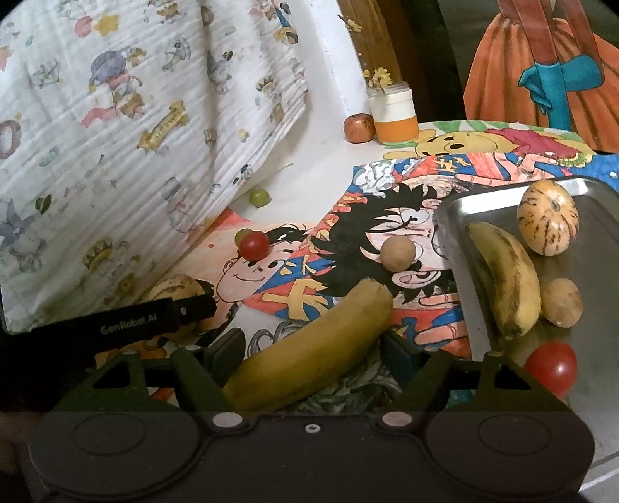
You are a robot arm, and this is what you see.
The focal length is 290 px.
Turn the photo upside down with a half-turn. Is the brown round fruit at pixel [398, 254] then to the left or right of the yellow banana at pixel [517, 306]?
right
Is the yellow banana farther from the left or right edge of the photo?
left
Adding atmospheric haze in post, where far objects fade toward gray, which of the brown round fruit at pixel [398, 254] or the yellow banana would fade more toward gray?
the brown round fruit
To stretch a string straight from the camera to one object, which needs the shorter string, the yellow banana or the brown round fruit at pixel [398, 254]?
the yellow banana
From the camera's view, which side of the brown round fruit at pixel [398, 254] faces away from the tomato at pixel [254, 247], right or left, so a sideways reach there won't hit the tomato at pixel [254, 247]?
right
